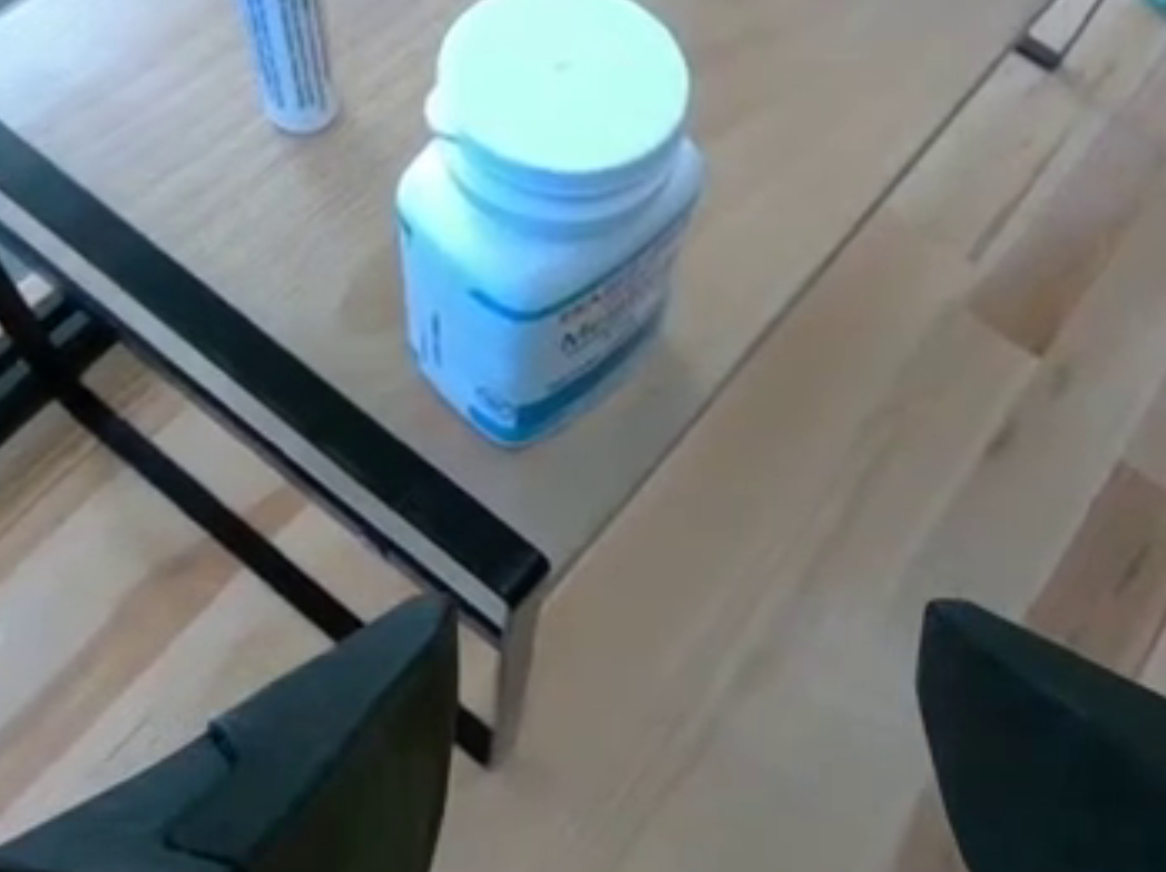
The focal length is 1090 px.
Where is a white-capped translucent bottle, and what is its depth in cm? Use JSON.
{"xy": [549, 188], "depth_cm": 16.2}
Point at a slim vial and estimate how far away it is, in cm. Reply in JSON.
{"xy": [275, 5], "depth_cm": 22.4}
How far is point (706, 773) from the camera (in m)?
0.35
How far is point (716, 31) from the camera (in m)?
0.28
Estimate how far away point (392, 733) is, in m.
0.08
